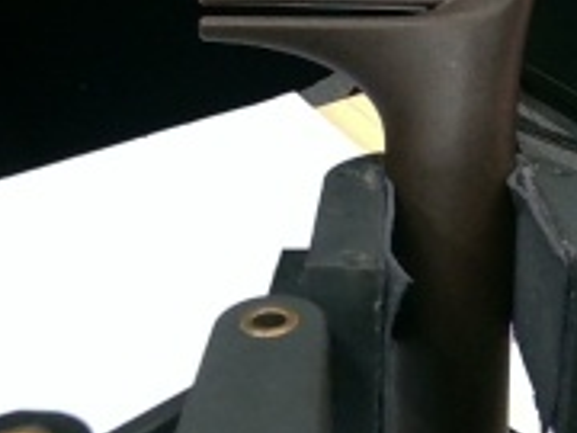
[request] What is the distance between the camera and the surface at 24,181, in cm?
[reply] 47 centimetres
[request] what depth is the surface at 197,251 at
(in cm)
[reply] 41 centimetres
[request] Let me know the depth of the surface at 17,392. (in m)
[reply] 0.34 metres
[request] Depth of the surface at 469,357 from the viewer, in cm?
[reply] 9 centimetres
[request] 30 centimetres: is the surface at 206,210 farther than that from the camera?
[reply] yes
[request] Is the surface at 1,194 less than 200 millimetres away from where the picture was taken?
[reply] no
